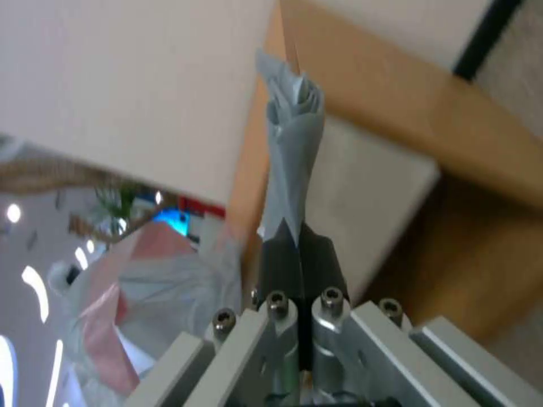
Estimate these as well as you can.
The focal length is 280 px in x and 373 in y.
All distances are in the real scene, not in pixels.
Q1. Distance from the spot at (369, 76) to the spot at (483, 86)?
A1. 40.6 centimetres

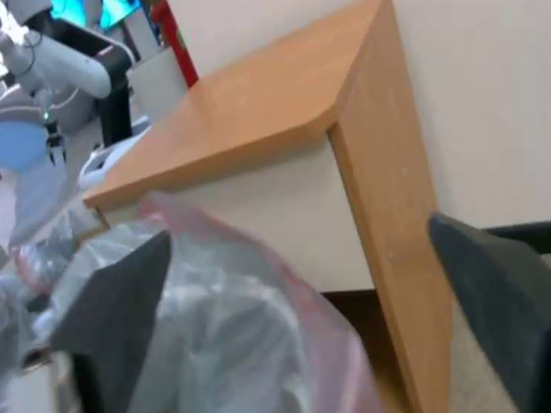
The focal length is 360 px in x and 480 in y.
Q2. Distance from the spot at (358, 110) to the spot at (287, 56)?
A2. 20.7 centimetres

